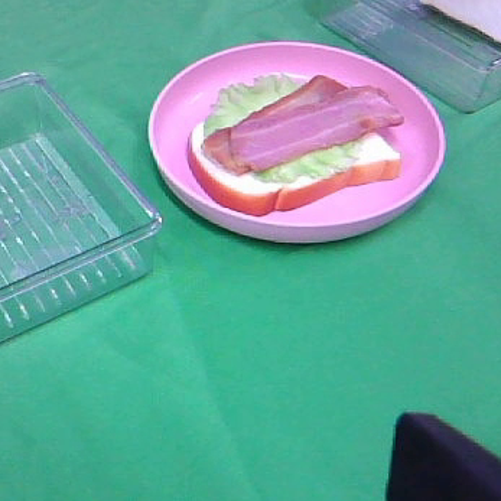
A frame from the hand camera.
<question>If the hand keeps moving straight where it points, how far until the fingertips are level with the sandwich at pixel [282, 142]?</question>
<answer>40.3 cm</answer>
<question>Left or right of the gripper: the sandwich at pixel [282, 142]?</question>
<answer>Right</answer>
